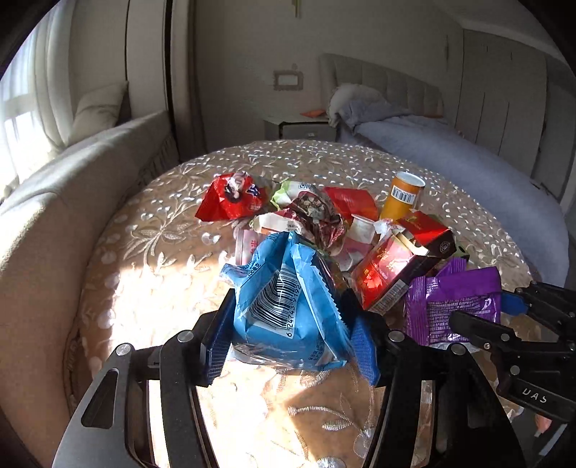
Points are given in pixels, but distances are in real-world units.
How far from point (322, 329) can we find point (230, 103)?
1.843 metres

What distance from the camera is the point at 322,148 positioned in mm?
558

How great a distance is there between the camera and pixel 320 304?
96mm

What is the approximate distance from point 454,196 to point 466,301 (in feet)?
1.294

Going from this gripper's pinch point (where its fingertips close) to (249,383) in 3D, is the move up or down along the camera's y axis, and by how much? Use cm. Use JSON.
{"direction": "down", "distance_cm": 6.7}

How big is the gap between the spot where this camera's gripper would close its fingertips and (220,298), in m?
0.089

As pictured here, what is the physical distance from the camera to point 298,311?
0.333 feet

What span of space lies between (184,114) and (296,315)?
136.4 cm

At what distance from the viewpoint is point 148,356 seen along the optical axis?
6.6cm

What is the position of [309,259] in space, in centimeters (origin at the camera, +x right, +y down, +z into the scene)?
(0.9, 0.9, 10.3)

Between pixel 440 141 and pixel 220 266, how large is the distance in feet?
5.085

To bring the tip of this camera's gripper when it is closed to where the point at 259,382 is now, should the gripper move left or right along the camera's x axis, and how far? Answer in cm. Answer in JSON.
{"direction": "left", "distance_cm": 2.1}

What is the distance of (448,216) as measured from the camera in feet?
1.042

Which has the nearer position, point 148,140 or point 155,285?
point 155,285

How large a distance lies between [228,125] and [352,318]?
6.070ft

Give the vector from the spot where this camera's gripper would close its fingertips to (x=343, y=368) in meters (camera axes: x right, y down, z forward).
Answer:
(0.042, 0.061, 0.014)

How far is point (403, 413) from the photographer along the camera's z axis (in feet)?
0.132

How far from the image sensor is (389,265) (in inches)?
5.18

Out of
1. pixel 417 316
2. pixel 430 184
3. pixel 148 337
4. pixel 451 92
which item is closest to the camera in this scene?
pixel 417 316

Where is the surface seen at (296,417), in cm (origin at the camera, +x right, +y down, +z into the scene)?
(0.5, 11.9, 11.5)

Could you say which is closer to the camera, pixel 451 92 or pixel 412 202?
pixel 412 202

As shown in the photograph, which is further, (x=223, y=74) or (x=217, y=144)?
(x=217, y=144)

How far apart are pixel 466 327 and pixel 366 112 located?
166.6cm

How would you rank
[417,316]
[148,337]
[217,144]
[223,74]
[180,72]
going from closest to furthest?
[417,316], [148,337], [180,72], [223,74], [217,144]

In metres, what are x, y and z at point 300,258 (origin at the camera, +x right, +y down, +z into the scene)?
(0.005, 0.008, 0.103)

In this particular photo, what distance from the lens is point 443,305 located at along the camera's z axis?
0.375 ft

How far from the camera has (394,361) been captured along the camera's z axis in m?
0.064
